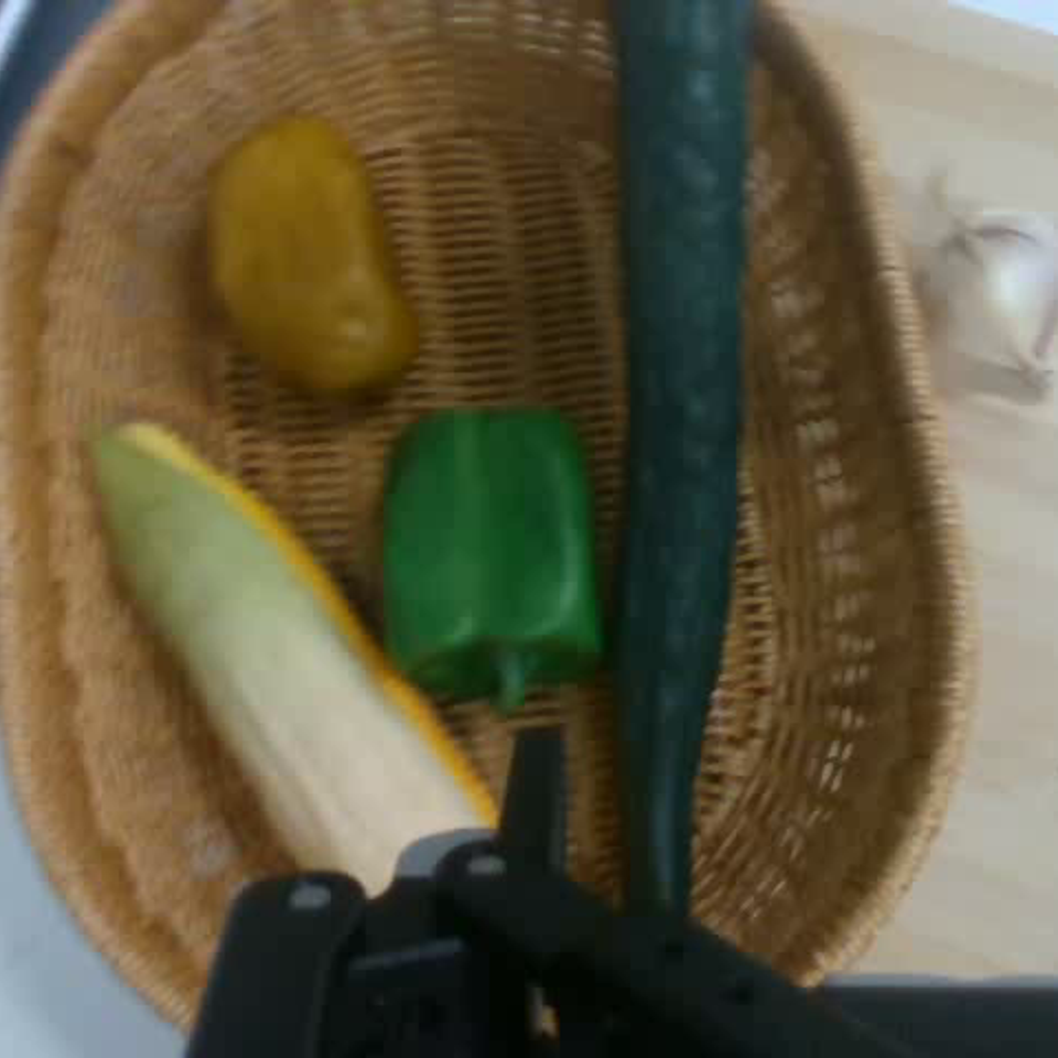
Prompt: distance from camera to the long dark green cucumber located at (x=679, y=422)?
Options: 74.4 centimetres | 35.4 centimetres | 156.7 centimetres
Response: 35.4 centimetres

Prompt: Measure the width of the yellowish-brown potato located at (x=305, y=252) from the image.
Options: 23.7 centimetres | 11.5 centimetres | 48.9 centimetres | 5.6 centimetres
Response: 5.6 centimetres

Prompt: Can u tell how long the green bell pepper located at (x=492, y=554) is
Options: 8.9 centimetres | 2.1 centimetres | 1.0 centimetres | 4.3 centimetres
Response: 8.9 centimetres

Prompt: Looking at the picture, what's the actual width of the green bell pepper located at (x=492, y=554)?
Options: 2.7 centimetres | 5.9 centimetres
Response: 5.9 centimetres

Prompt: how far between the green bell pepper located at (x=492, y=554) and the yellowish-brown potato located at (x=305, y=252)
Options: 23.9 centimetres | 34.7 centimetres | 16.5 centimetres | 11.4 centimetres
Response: 11.4 centimetres

